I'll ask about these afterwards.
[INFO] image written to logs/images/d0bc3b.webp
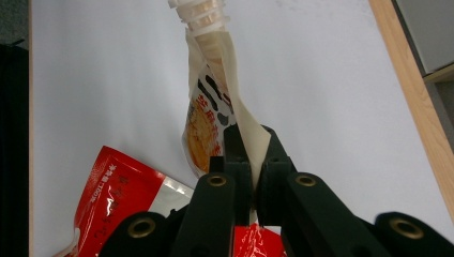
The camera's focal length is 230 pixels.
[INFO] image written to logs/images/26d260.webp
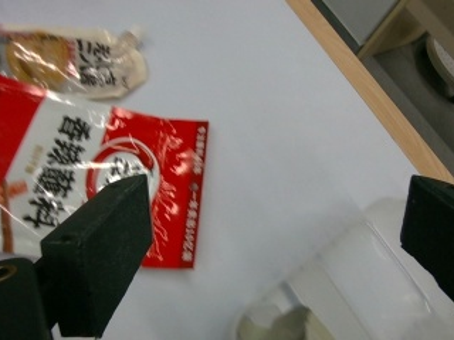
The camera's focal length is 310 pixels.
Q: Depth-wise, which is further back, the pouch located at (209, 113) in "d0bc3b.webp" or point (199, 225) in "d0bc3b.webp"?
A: The pouch located at (209, 113) in "d0bc3b.webp"
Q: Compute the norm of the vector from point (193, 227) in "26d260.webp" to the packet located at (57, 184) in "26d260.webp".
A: Around 12.1 cm
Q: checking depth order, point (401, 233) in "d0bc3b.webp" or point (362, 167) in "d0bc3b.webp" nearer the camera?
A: Point (401, 233) in "d0bc3b.webp"
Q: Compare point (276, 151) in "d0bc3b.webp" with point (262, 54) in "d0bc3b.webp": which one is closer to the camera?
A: Point (276, 151) in "d0bc3b.webp"
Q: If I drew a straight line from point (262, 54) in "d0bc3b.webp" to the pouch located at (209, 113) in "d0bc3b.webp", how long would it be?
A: Around 22.7 cm
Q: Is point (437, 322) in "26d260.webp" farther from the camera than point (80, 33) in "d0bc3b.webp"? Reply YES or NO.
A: YES
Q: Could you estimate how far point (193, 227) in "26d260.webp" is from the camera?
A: Around 27.9 cm
